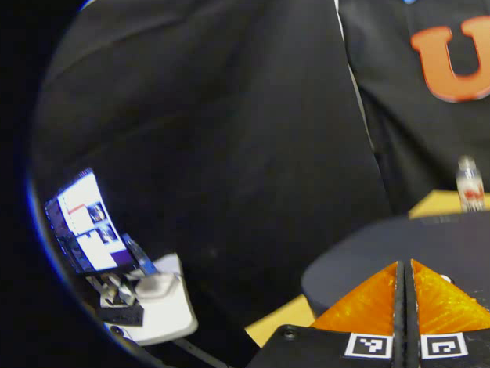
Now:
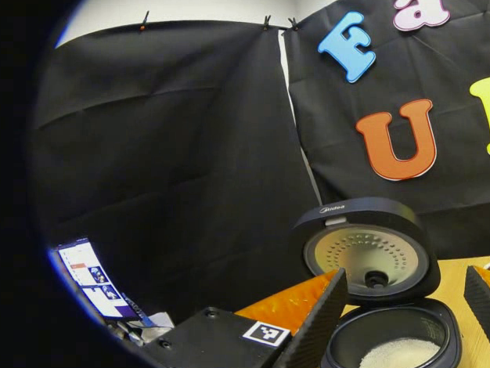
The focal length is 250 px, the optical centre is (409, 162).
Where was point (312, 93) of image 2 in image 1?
[364, 13]
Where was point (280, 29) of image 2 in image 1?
out of view
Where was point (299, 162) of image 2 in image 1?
[345, 79]
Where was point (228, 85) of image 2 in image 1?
[272, 6]
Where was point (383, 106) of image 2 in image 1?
[444, 22]
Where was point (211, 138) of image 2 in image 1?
[249, 56]
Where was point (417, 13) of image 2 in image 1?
out of view
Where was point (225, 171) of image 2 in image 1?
[262, 89]
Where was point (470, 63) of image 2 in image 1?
out of view
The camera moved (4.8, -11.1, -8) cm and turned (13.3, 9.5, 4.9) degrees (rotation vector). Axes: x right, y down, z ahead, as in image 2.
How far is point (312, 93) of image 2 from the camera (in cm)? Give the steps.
Same point in image 1: (364, 13)
Lens distortion: too large to triangulate
Depth ≈ 101.9 cm
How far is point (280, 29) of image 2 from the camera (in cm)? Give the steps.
Same point in image 1: out of view, so can't triangulate
Depth ≈ 101.5 cm
